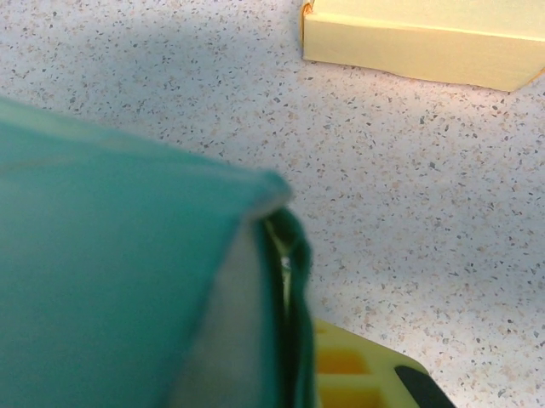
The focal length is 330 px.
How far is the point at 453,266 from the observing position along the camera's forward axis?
19.6 cm

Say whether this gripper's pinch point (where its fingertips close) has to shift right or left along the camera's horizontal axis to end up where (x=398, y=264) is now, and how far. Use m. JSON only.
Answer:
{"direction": "right", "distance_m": 0.074}

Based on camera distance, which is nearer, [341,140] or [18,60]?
[341,140]

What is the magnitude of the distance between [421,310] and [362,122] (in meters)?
0.123

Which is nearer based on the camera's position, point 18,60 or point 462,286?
point 462,286

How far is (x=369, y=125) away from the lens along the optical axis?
0.222 metres

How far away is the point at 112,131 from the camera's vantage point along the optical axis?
0.779 ft

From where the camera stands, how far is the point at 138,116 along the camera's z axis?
0.785 feet

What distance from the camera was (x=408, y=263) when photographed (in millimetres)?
199

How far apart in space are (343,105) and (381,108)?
0.026 meters

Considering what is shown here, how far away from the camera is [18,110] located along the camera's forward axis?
245mm

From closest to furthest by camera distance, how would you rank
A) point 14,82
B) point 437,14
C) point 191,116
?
point 437,14 < point 191,116 < point 14,82

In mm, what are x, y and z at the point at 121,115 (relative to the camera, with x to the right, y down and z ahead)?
(-111, -67, 241)

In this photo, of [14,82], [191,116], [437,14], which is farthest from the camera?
[14,82]

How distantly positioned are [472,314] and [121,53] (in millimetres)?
300

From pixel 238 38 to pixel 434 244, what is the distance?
0.199 m

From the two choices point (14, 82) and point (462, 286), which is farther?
point (14, 82)

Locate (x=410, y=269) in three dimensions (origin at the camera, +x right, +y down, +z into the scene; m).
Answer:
(0.082, 0.037, 0.198)

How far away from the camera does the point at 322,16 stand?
19.8 cm

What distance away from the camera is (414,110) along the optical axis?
22.1cm

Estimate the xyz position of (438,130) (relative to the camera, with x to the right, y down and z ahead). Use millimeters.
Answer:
(107, -50, 217)

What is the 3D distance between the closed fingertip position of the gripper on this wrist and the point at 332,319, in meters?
0.112

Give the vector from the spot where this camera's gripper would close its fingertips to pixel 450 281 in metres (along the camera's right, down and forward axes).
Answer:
(0.102, 0.009, 0.101)

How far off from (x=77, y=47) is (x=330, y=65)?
19.7 cm

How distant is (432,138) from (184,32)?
0.197m

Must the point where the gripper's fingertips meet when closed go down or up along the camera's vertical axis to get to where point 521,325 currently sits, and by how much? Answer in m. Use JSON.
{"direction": "down", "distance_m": 0.032}

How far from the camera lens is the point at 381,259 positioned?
201mm
